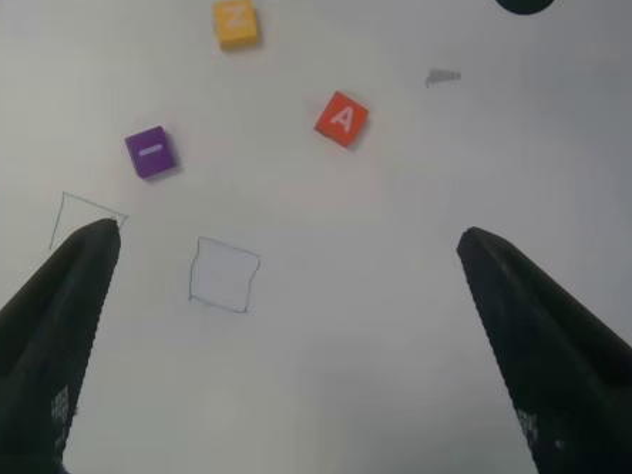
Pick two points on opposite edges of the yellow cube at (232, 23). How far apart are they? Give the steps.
True span ≈ 3.1 cm
Opposite edges: (215, 27), (256, 19)
Apparent span = √((256 - 215)² + (27 - 19)²) = 42 px
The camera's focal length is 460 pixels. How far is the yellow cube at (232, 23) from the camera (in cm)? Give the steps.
Distance = focal length · true span / apparent span = 460 · 3.1 / 42 = 34.0 cm
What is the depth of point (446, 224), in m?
0.368
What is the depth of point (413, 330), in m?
0.367
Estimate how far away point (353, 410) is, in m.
0.366
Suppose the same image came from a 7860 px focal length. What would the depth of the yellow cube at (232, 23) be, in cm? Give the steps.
Distance = focal length · true span / apparent span = 7860 · 3.1 / 42 = 580.1 cm
